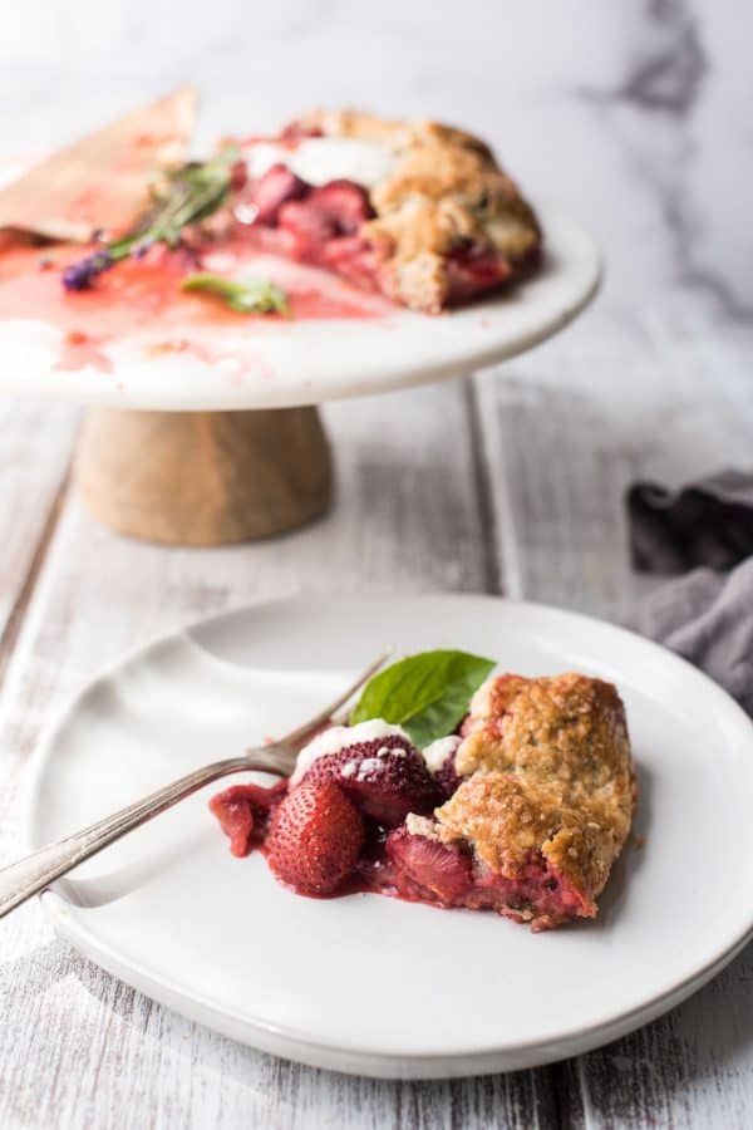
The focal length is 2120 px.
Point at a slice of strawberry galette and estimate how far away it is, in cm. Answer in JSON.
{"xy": [456, 795], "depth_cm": 59.7}
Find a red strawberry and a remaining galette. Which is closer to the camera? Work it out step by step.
Red strawberry: pixel (380, 777), depth ≈ 60.0 cm
Remaining galette: pixel (390, 206), depth ≈ 78.6 cm
Depths: 60.0 < 78.6
Answer: red strawberry
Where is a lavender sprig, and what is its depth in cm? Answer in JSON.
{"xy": [162, 217], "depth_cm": 80.2}
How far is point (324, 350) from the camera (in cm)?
71.9
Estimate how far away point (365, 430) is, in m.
0.913
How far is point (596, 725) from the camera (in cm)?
61.9
